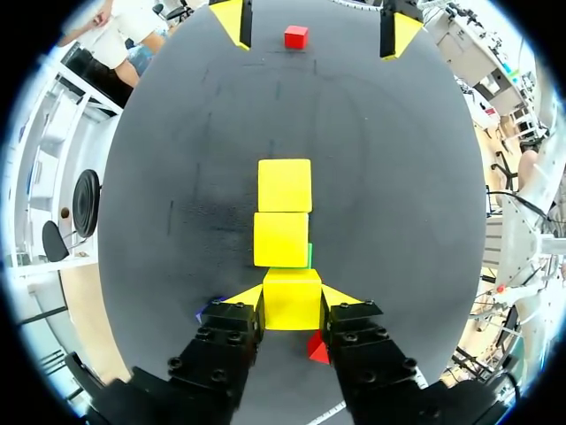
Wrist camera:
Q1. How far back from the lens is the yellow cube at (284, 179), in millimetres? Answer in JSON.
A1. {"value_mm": 106}

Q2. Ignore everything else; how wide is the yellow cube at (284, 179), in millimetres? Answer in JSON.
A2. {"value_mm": 30}

